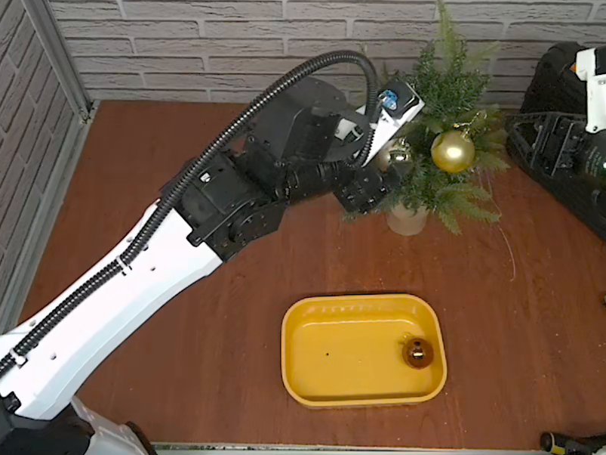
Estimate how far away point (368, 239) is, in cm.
102.4
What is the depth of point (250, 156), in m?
0.485
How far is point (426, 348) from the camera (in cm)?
85.7
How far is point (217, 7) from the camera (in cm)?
108.7
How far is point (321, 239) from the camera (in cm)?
101.9
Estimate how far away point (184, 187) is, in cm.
45.4
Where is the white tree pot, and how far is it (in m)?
(402, 223), 1.003 m
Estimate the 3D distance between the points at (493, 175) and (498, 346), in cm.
35.4
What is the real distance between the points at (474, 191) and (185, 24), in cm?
66.4
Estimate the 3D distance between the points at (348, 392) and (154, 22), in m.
0.789
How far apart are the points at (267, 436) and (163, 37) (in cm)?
77.9
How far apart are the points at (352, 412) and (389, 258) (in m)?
0.274
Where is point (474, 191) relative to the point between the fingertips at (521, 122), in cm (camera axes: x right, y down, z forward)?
-1.1, 9.4, 16.1
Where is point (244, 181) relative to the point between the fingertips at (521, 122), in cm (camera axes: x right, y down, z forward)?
-31.2, 6.5, -21.1
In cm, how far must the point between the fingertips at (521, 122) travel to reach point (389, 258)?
40.9
